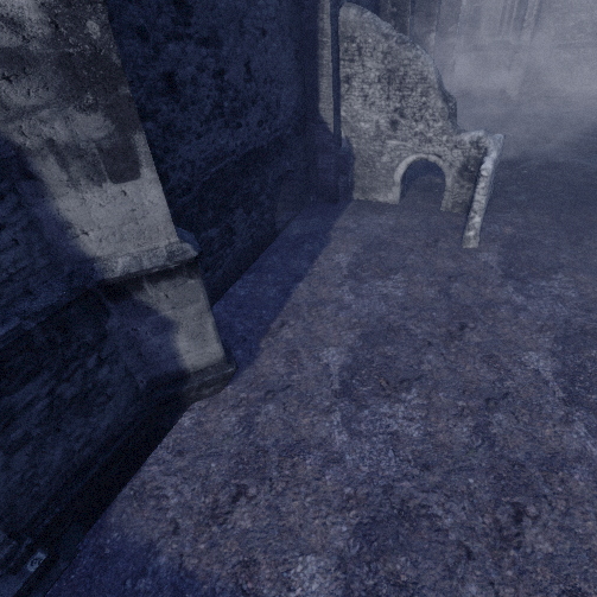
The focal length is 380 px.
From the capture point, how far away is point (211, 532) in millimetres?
4333

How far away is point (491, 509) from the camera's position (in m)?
4.18

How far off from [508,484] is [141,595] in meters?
4.33

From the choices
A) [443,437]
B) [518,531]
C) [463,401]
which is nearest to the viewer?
[518,531]

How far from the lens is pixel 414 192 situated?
39.3ft

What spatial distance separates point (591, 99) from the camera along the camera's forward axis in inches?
773

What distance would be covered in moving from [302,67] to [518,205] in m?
6.90

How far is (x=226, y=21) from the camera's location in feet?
23.0

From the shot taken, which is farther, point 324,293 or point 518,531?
point 324,293

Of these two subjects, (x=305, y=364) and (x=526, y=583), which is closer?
(x=526, y=583)

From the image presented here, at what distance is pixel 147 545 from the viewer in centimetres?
430

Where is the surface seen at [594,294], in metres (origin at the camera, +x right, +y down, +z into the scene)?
(5.77, -0.05, 7.13)

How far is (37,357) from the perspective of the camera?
4.06 metres

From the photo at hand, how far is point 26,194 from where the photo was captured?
3.98 metres

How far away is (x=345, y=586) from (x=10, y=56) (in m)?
5.82

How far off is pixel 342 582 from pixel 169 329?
3694 mm

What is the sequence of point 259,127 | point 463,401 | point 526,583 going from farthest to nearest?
point 259,127
point 463,401
point 526,583

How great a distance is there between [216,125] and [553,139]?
14529mm

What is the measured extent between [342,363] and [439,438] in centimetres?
195

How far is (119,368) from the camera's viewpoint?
5031 mm

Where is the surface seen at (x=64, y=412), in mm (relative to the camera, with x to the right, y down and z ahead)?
(-2670, 1326, 4420)

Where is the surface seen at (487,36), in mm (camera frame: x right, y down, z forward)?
(10339, -14191, 21154)

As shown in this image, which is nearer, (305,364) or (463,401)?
(463,401)
